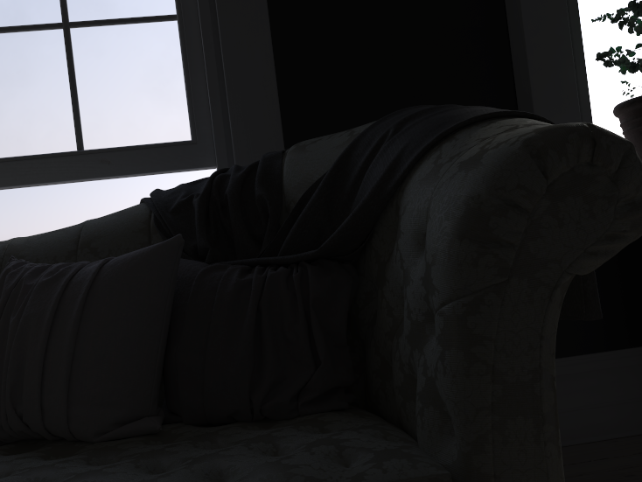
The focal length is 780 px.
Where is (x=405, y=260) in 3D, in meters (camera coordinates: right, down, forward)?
(0.17, 0.04, 1.53)

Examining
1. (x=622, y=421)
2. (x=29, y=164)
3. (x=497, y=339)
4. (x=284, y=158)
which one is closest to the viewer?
(x=497, y=339)

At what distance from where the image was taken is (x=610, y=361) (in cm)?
299

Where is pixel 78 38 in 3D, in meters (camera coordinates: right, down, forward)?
(-0.86, -0.71, 2.76)

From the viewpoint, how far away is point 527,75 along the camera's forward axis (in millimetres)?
2902

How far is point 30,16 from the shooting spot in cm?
274

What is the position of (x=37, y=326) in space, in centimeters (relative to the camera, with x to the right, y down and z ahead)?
(-63, 19, 171)

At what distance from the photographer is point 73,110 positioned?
273cm

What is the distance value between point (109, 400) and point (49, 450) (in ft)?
0.52

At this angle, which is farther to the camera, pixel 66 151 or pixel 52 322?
pixel 66 151

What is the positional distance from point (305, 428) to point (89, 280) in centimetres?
60

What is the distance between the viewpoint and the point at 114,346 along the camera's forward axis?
5.49 ft

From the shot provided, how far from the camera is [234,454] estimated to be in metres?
1.34

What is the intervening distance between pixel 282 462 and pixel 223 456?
128mm

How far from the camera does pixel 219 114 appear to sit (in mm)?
2736

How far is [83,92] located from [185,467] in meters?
1.82

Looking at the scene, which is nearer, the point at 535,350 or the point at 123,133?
the point at 535,350

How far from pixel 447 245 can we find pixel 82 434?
0.88 m

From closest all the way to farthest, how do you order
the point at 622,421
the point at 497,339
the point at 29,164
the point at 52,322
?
1. the point at 497,339
2. the point at 52,322
3. the point at 29,164
4. the point at 622,421

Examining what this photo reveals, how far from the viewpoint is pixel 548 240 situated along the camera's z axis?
4.02ft

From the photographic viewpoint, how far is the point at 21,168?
267cm

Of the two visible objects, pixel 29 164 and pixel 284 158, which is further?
pixel 29 164

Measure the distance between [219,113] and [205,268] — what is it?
1028mm
